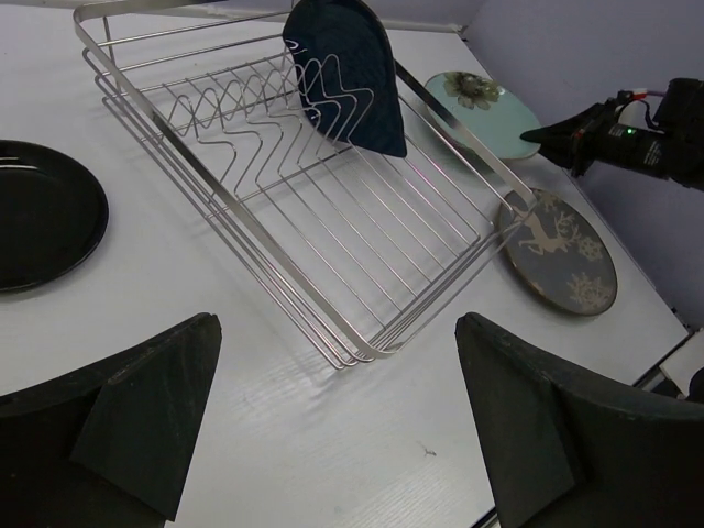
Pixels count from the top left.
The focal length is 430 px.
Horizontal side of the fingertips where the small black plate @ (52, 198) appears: left
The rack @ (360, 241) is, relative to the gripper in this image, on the right.
